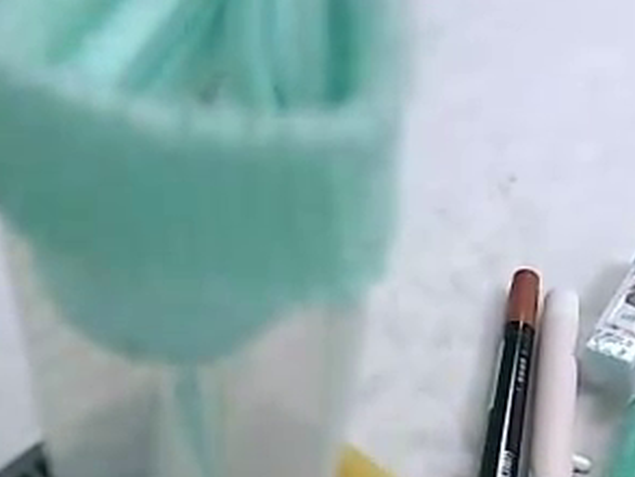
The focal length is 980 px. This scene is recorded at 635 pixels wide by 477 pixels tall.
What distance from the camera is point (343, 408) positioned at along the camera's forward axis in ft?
0.951

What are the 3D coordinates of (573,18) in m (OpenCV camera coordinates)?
(0.116, -0.100, 0.457)

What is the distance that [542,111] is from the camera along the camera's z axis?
408mm

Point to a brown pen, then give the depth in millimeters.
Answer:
[508, 402], 298 millimeters

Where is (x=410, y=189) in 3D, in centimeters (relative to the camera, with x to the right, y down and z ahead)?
(3.5, -1.8, 37.2)

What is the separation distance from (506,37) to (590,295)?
156 millimetres

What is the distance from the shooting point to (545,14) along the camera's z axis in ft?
1.510

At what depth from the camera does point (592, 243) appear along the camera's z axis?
35.3 cm

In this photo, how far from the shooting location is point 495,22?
457 mm

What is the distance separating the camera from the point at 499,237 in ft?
1.164

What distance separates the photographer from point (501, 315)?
32.9 cm

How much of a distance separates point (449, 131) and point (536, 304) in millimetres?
97

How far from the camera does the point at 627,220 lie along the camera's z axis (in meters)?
0.362

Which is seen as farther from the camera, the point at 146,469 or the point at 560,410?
the point at 560,410

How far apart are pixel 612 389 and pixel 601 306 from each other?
0.035m

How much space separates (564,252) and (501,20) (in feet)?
0.493

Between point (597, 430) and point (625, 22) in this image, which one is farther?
point (625, 22)

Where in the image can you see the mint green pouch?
(191, 215)
